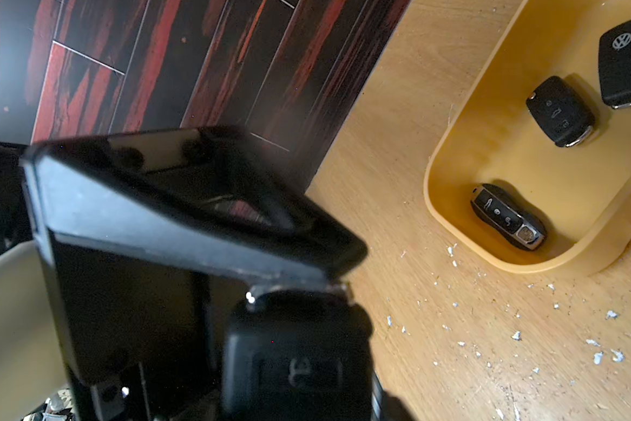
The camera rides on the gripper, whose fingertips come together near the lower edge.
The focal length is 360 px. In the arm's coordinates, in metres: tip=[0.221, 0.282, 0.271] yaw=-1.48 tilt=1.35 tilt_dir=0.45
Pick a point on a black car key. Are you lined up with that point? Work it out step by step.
Black car key: at (293, 396)
Where the gripper would land if it went straight down: (287, 418)
Error right in the picture ≈ 0.014 m
Error up in the picture ≈ 0.001 m
Picture right, in the arm's axes = (cos(yaw), sin(yaw)) = (cos(-1.48), sin(-1.48)) = (0.091, -0.996)
Picture up, in the arm's axes = (-sin(yaw), cos(yaw)) = (0.996, 0.091)
Move = error right × picture right + error up × picture up = 0.014 × (0.091, -0.996) + 0.001 × (0.996, 0.091) = (0.002, -0.014) m
Target = tip + move = (0.221, 0.282) + (0.002, -0.014) = (0.223, 0.268) m
Distance to move = √(0.002² + (-0.014)²) = 0.014 m
Lined up (within 0.02 m)? 0.014 < 0.02, so yes
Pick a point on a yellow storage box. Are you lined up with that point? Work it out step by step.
Yellow storage box: at (440, 160)
Where the gripper would land if it went straight down: (287, 418)
Error right in the picture ≈ -0.041 m (as if seen from straight overhead; perspective puts the point's pixel right of the landing spot)
Error up in the picture ≈ 0.245 m
Picture right, in the arm's axes = (cos(yaw), sin(yaw)) = (cos(-1.48), sin(-1.48)) = (0.091, -0.996)
Picture up, in the arm's axes = (-sin(yaw), cos(yaw)) = (0.996, 0.091)
Move = error right × picture right + error up × picture up = -0.041 × (0.091, -0.996) + 0.245 × (0.996, 0.091) = (0.240, 0.063) m
Target = tip + move = (0.221, 0.282) + (0.240, 0.063) = (0.461, 0.345) m
Distance to move = √(0.240² + 0.063²) = 0.248 m
Lined up (within 0.02 m)? 0.248 ≥ 0.02, so no
